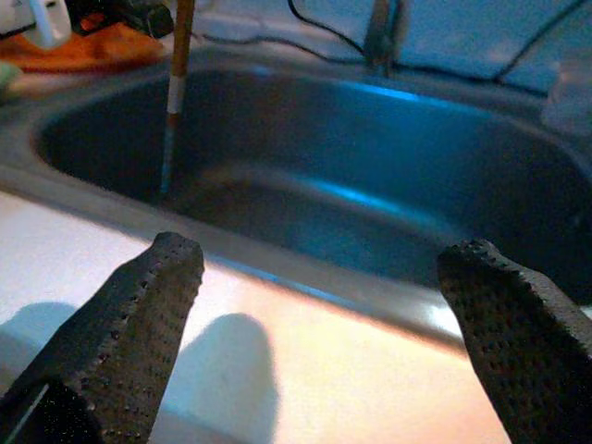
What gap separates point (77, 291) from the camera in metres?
0.154

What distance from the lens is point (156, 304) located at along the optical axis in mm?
73

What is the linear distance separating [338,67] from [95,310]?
50.7 centimetres

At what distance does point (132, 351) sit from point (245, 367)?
2.92 inches

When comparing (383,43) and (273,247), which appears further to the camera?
(383,43)

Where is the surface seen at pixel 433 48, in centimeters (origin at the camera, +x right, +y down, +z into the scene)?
(18.7, -22.8, 49.6)

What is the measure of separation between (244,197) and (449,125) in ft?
0.917

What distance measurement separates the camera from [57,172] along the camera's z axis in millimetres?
234

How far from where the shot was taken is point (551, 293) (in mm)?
69

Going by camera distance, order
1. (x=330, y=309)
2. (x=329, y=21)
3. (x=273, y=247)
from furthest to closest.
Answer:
(x=329, y=21), (x=273, y=247), (x=330, y=309)

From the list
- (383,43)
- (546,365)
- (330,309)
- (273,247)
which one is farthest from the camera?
(383,43)

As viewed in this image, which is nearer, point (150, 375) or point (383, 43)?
point (150, 375)

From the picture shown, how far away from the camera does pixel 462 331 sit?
3.57 inches

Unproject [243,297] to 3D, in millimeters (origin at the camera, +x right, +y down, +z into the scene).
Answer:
(-22, 34, 158)

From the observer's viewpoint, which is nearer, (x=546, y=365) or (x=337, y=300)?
(x=546, y=365)

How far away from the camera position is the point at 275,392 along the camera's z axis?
0.125 m

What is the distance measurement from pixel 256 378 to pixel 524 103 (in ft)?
1.531

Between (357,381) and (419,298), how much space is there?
0.173ft

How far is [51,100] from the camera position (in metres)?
0.331

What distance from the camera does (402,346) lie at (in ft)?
0.470

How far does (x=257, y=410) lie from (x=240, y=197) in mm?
418

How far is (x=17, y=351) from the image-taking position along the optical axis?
134mm

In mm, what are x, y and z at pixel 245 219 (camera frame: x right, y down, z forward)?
(-64, 3, 485)
